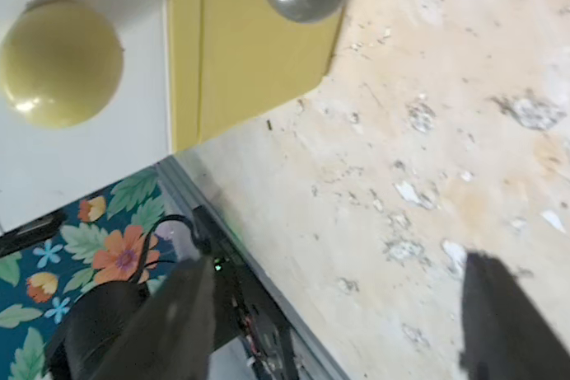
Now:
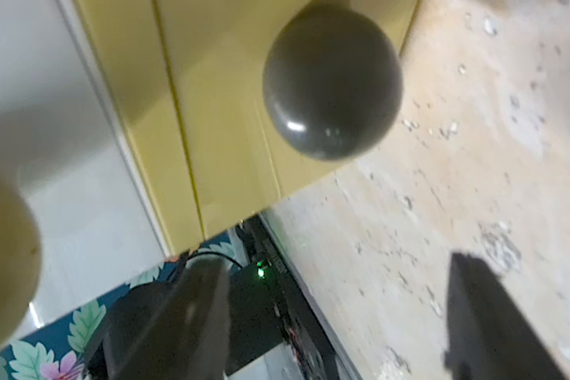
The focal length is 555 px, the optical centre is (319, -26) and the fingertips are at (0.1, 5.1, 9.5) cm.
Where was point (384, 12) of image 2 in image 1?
out of view
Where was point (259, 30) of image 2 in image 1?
out of view
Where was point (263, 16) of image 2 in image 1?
out of view
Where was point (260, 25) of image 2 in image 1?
out of view
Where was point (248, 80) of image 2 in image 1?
out of view
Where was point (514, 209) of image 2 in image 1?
[428, 78]
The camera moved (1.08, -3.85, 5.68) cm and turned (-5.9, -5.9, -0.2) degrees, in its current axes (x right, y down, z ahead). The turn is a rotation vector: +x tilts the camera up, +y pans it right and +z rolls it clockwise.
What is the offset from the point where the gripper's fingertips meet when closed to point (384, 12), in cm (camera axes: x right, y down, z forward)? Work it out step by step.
Same point in image 1: out of view, so can't triangulate
Depth ≈ 13.2 cm
Right of the camera = (x - centre x) · depth / focal length = (384 - 319) · 13.2 / 555 = 1.5 cm
Down from the camera = (y - centre y) · depth / focal length = (12 - (-26)) · 13.2 / 555 = 0.9 cm
Offset = (right, down, depth) - fingertips = (1.5, 0.9, 13.2) - (0.1, 5.1, 9.5) = (1.4, -4.2, 3.7) cm
Between the fingers? no
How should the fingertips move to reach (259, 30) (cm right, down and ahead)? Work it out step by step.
Same point in image 1: out of view, so can't triangulate
Depth ≈ 10.9 cm
Right of the camera = (x - centre x) · depth / focal length = (259 - 319) · 10.9 / 555 = -1.2 cm
Down from the camera = (y - centre y) · depth / focal length = (30 - (-26)) · 10.9 / 555 = 1.1 cm
Offset = (right, down, depth) - fingertips = (-1.2, 1.1, 10.9) - (0.1, 5.1, 9.5) = (-1.3, -4.0, 1.4) cm
Between the fingers? no
